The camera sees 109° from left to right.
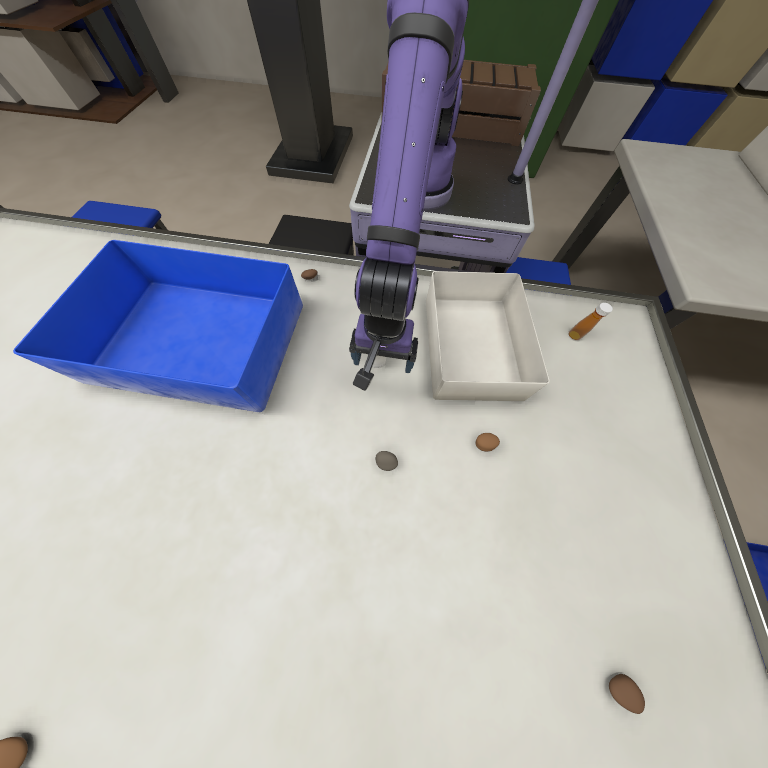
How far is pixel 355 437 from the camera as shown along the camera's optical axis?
2.289ft

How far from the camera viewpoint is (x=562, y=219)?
233.7cm

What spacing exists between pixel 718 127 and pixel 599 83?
1.225 metres

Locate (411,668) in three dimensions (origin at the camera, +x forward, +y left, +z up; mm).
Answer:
(513, -52, -541)

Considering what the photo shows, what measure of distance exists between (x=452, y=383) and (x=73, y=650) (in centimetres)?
91.7

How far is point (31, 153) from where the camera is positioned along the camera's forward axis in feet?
8.375

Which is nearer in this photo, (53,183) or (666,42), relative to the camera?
(666,42)

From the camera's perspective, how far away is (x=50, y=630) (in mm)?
523

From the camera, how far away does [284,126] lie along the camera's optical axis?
2280 millimetres

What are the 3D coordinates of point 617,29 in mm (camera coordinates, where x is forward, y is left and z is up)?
(2134, -1846, 2803)

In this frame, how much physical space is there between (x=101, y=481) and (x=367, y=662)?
2.344 ft

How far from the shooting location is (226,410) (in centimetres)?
72.0

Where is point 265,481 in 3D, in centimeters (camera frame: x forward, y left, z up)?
(64.7, 28.4, -23.4)

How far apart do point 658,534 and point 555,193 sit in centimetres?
297.9

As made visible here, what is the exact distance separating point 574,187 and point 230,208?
312.8 cm

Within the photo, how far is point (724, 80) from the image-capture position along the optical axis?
2234 mm

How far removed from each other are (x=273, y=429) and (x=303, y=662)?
47.1 centimetres

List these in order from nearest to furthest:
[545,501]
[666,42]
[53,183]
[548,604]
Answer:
[548,604]
[545,501]
[666,42]
[53,183]

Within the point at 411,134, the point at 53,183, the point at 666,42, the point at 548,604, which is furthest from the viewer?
the point at 53,183

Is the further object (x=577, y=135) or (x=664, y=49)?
(x=577, y=135)

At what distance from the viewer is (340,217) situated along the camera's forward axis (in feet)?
7.455

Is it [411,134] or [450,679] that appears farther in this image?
[450,679]

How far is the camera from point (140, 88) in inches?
121.80
